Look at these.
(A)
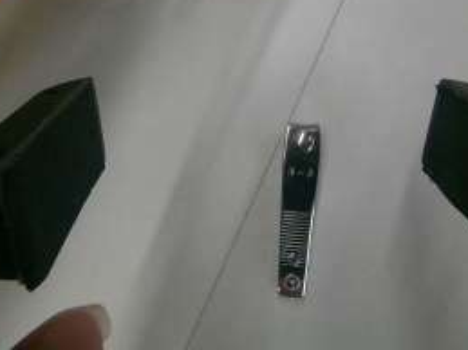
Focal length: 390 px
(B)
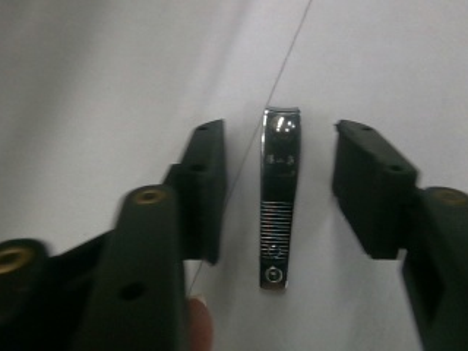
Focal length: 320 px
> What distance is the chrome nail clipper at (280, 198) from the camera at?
10.1 centimetres
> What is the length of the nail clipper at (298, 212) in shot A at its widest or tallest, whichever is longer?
5.7 centimetres
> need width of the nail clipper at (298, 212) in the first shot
1.0 centimetres
